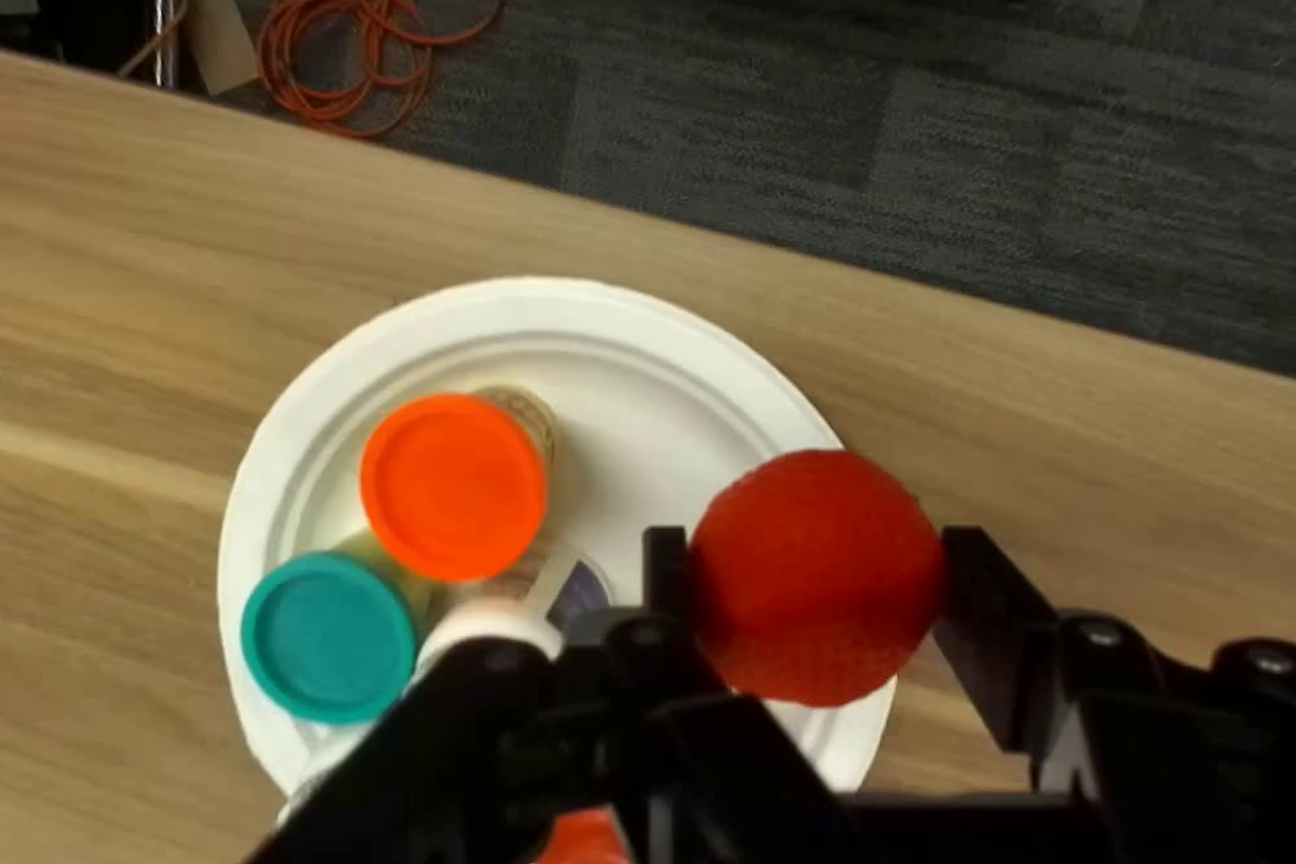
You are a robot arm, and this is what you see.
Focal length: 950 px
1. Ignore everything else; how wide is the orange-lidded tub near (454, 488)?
I'd say 5.1 cm.
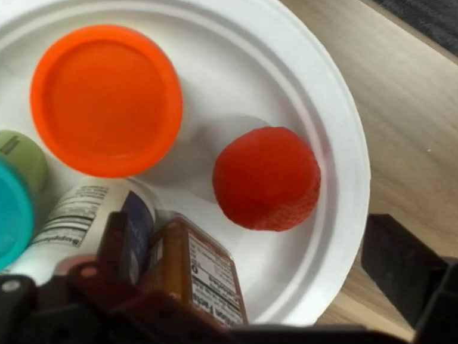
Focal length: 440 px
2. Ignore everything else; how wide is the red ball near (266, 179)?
I'd say 4.4 cm.
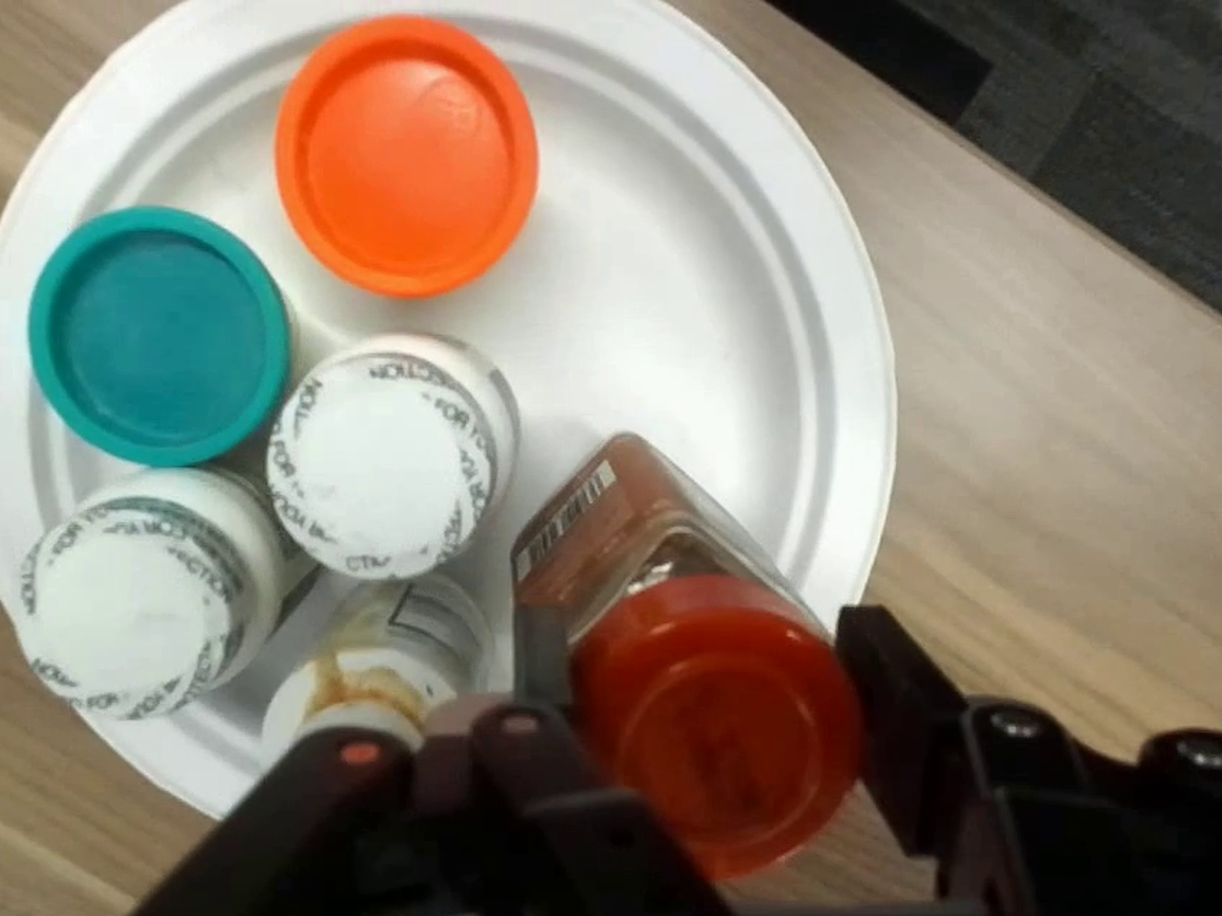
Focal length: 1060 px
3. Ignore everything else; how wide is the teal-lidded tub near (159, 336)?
I'd say 5.1 cm.
